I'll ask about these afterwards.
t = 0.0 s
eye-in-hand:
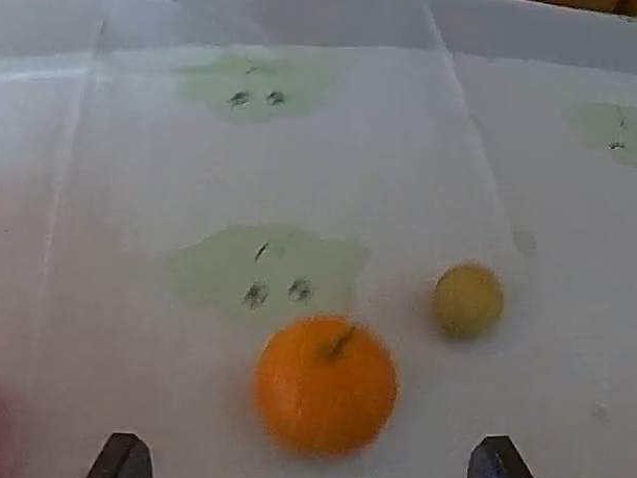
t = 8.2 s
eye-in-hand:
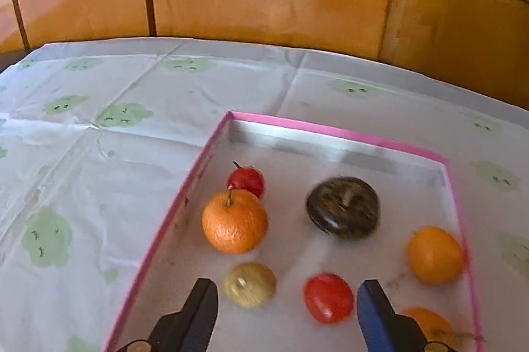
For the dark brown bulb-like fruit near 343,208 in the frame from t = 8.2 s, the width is 4.9 cm.
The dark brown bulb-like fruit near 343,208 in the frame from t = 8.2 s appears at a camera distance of 20.4 cm.
